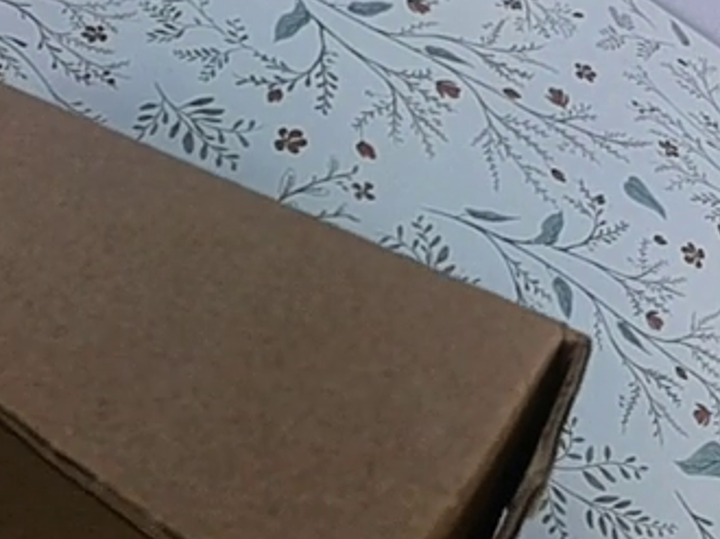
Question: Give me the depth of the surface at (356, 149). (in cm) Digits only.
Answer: 37.9

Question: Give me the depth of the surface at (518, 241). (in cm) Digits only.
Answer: 37.4

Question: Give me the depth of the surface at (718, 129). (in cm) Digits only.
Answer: 46.9

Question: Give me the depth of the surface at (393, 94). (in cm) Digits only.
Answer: 40.5

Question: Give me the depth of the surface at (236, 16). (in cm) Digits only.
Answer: 40.9

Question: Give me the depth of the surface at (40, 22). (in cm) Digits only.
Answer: 37.4

